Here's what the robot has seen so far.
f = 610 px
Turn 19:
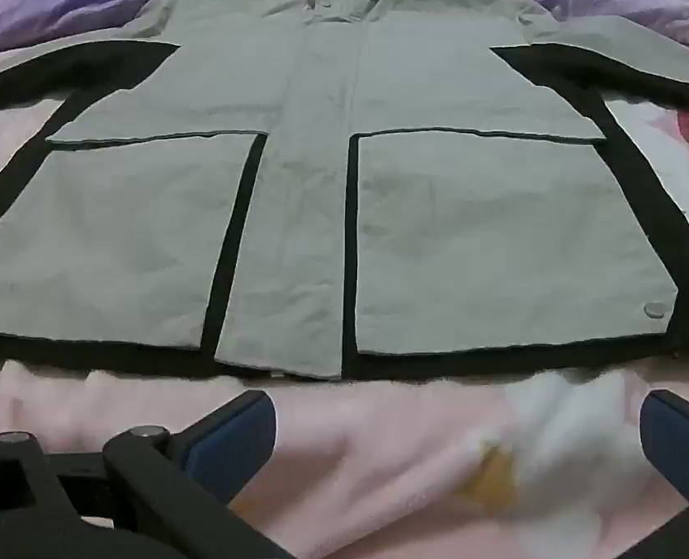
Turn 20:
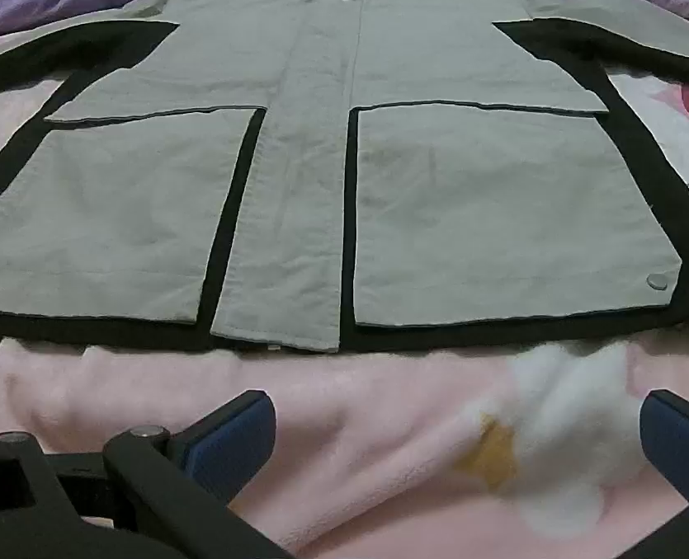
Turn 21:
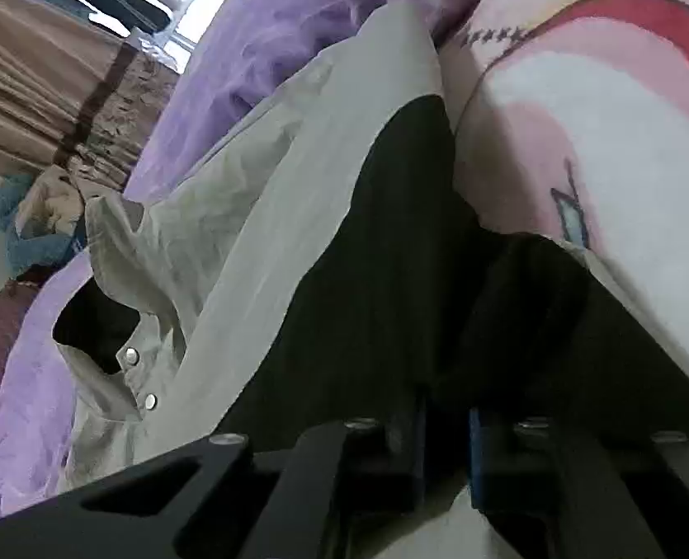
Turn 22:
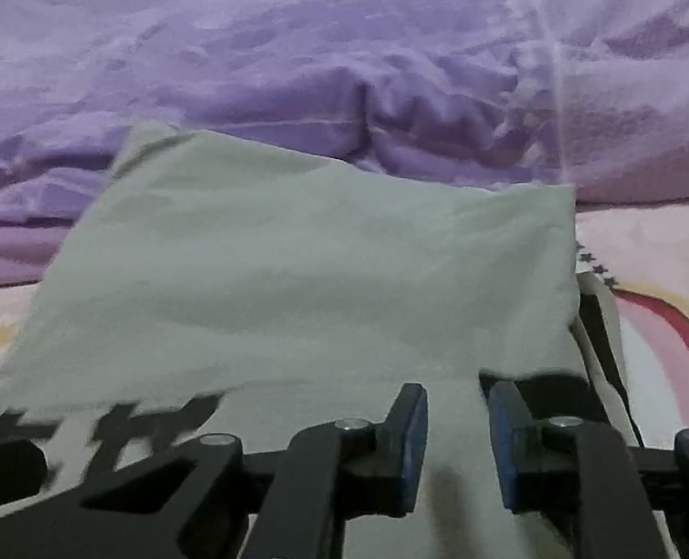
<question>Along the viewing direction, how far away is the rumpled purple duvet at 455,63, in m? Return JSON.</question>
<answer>{"estimate_m": 0.390}</answer>
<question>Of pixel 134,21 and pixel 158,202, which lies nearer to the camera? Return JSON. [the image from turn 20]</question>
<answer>{"estimate": "pixel 158,202"}</answer>
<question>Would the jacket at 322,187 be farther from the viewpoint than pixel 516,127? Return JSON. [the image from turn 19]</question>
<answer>{"estimate": false}</answer>
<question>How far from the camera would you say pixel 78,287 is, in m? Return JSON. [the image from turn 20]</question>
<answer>{"estimate_m": 0.339}</answer>
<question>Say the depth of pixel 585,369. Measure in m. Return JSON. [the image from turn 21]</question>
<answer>{"estimate_m": 0.121}</answer>
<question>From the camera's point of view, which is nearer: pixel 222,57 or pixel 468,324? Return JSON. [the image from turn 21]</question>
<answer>{"estimate": "pixel 468,324"}</answer>
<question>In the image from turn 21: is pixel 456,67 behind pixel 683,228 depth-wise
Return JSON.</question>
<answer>{"estimate": true}</answer>
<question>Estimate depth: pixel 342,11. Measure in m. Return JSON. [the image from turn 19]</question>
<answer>{"estimate_m": 0.741}</answer>
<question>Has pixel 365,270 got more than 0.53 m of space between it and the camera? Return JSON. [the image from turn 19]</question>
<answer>{"estimate": false}</answer>
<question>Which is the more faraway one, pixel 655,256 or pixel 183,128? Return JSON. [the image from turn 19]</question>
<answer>{"estimate": "pixel 183,128"}</answer>
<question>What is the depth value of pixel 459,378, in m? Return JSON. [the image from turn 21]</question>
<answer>{"estimate_m": 0.134}</answer>
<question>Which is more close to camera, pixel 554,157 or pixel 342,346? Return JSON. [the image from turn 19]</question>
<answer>{"estimate": "pixel 342,346"}</answer>
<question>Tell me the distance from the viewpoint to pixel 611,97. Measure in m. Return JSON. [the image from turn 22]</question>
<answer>{"estimate_m": 0.339}</answer>
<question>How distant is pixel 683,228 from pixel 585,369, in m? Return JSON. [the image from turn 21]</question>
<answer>{"estimate_m": 0.042}</answer>
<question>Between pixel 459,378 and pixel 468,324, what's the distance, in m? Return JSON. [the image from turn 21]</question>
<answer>{"estimate_m": 0.015}</answer>
